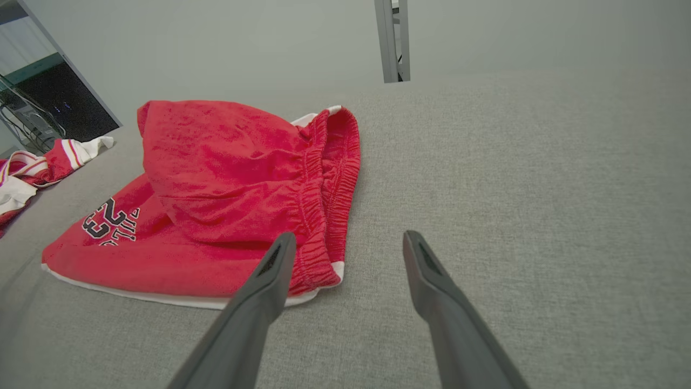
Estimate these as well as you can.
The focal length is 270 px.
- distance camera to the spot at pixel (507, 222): 174 millimetres
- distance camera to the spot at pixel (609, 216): 162 millimetres
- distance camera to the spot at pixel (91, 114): 1469 millimetres
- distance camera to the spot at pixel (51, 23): 704 millimetres
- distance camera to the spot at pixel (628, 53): 524 millimetres
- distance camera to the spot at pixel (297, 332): 157 millimetres
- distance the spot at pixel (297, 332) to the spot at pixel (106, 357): 140 millimetres
